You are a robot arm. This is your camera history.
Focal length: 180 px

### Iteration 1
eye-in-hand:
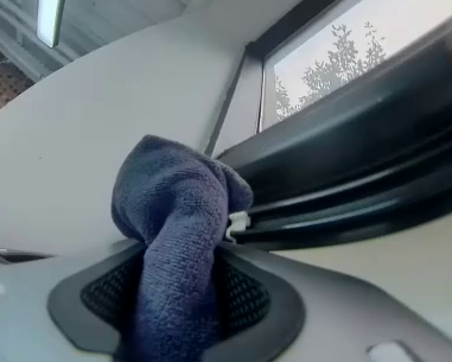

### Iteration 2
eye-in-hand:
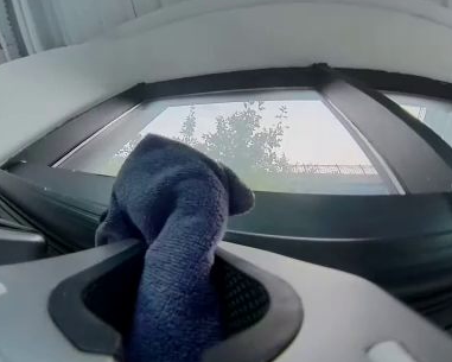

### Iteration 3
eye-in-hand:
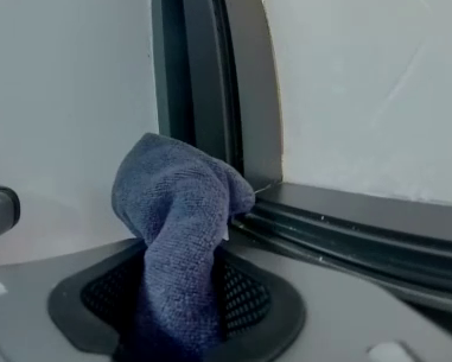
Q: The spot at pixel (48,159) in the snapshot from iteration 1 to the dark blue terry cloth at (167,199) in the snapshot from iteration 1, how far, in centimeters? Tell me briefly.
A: Estimated: 17.9 centimetres.

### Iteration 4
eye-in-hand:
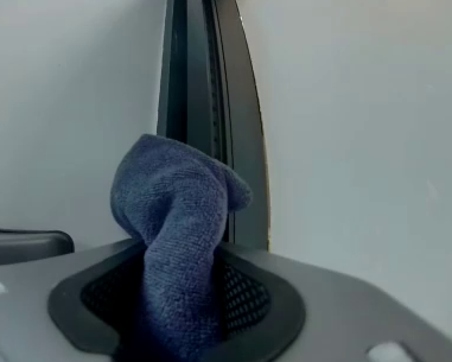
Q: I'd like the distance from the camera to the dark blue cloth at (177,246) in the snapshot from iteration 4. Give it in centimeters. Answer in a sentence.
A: It's about 7.9 centimetres away.
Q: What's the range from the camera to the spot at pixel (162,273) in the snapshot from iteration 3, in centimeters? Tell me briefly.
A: Somewhere near 7.3 centimetres.
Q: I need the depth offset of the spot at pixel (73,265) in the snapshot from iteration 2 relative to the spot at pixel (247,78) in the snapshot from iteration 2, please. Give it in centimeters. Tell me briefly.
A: Looks like -72.7 centimetres.
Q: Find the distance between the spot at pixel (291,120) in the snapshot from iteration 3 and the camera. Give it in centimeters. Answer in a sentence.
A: The spot at pixel (291,120) in the snapshot from iteration 3 sits about 17.0 centimetres away.
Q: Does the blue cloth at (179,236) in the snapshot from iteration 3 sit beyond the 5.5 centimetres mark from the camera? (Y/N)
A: Y.
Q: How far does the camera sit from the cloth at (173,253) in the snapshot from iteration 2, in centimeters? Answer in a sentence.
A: It's roughly 7.5 centimetres from the lens.
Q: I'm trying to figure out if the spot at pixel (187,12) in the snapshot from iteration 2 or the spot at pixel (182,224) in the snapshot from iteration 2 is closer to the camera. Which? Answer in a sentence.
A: That's the spot at pixel (182,224) in the snapshot from iteration 2.
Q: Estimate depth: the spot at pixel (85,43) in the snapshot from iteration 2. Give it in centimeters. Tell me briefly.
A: 46.1 centimetres.
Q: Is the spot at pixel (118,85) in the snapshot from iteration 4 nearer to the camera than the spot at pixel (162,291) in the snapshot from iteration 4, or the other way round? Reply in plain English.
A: Closer: the spot at pixel (162,291) in the snapshot from iteration 4
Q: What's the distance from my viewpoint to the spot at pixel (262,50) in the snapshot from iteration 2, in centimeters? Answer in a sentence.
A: The camera is 70.2 centimetres from the spot at pixel (262,50) in the snapshot from iteration 2.
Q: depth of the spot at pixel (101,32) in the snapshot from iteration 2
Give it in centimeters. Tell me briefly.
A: Approximately 83.6 centimetres.
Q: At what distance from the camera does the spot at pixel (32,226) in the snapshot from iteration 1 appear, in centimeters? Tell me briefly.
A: About 11.9 centimetres.
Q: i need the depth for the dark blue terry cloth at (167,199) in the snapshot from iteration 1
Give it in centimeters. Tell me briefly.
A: Looks like 9.3 centimetres.
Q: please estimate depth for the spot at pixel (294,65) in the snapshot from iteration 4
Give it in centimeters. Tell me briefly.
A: 17.4 centimetres.
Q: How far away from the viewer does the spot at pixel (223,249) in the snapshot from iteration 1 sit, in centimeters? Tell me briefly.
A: Roughly 9.1 centimetres.
